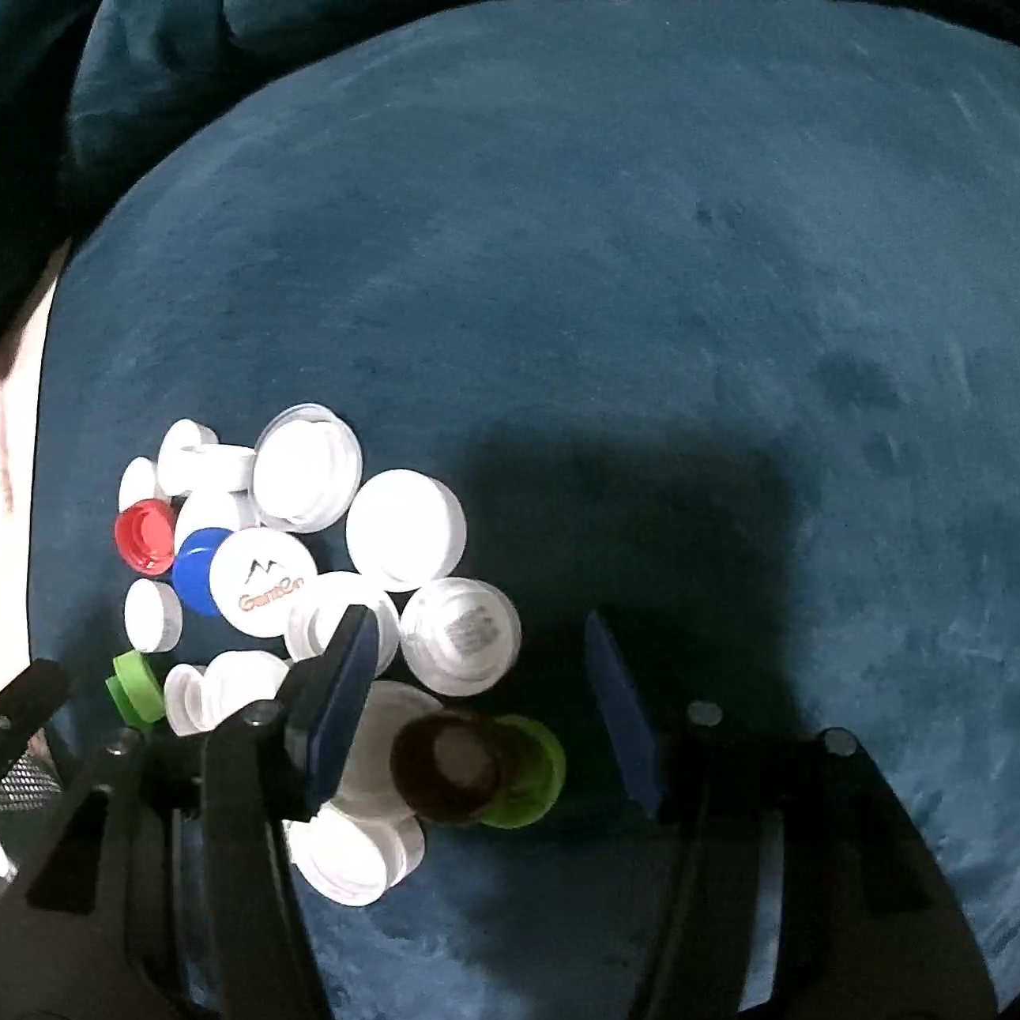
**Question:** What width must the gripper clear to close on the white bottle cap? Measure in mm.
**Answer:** 33mm.

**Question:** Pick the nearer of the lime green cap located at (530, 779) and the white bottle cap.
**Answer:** The lime green cap.

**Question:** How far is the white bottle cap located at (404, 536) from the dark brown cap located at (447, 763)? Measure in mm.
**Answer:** 58mm.

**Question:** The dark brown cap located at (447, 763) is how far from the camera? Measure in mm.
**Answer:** 104mm.

